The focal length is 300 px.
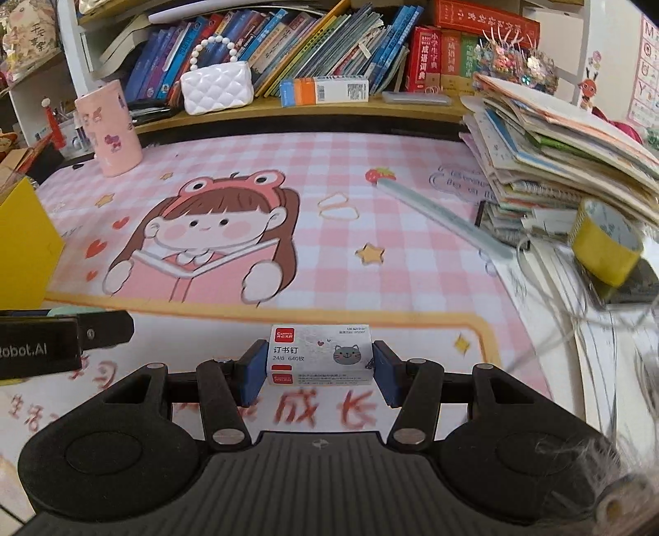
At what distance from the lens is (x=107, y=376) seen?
19.8cm

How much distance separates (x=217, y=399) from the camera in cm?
7.1

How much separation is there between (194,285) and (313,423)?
15.8 centimetres

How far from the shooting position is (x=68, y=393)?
0.184 m

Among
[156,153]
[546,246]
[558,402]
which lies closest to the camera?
[558,402]

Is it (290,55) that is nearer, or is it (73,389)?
(73,389)

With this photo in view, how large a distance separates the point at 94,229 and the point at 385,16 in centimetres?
58.7

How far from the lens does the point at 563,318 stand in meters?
0.203

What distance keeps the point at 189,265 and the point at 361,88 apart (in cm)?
39.2

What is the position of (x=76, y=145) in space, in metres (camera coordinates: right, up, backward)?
(-0.659, 0.351, -0.595)

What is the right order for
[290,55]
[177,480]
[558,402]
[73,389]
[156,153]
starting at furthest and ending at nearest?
[156,153]
[290,55]
[73,389]
[558,402]
[177,480]

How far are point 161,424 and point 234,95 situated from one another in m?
0.539

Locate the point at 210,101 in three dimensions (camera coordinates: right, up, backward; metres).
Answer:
(-0.189, 0.303, -0.458)

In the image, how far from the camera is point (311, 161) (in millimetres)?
396

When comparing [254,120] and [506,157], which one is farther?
[254,120]

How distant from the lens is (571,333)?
0.627ft

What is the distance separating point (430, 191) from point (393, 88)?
0.914 ft

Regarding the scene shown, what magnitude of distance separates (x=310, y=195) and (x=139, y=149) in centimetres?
35.7

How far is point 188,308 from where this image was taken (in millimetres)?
242

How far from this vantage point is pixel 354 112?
45.4 centimetres

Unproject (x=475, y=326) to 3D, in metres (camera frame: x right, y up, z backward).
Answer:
(0.122, -0.041, -0.214)

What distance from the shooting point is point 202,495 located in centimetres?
3.9
